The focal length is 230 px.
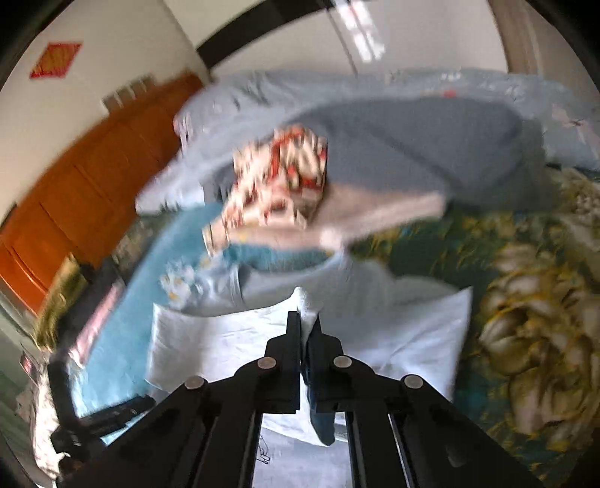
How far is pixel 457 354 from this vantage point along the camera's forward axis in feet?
0.396

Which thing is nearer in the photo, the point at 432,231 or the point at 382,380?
the point at 382,380

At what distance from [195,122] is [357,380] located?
0.978 m

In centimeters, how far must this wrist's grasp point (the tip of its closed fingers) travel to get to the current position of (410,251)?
13.2

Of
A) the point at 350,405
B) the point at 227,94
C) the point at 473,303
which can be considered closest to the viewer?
the point at 350,405

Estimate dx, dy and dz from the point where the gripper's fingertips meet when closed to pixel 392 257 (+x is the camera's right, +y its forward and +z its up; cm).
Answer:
(8.6, 7.3, 3.7)

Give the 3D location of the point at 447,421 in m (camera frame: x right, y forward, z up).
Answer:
(0.046, 0.047, -0.051)

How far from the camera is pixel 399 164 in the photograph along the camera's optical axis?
244 mm

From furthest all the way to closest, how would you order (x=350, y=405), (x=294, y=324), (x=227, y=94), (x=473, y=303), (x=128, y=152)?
(x=128, y=152) > (x=227, y=94) > (x=473, y=303) > (x=294, y=324) > (x=350, y=405)

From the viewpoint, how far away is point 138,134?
812 millimetres

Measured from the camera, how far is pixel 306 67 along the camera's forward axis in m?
0.759

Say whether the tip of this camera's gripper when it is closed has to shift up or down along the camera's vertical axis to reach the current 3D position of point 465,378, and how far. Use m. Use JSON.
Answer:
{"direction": "down", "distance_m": 0.048}

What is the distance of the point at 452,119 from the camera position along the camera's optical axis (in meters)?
0.214

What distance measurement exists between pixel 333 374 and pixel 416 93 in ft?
1.187

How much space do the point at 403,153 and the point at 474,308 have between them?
198 millimetres

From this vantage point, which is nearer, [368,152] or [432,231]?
[432,231]

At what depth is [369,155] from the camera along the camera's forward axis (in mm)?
269

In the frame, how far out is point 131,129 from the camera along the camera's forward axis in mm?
781

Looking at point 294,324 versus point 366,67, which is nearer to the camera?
point 294,324

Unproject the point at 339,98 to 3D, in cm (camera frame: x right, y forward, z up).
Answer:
(6.8, 32.2, 27.3)

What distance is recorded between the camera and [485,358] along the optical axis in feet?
0.375

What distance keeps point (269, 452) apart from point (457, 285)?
0.203m

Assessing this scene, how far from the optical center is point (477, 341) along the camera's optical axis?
0.410ft

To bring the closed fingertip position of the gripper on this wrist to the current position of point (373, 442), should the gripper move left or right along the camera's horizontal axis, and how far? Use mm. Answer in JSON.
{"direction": "right", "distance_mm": 19}

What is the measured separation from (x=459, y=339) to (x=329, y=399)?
118 millimetres

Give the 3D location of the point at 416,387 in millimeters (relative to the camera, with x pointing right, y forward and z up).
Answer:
(40, 63, -44)

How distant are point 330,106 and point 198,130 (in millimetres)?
617
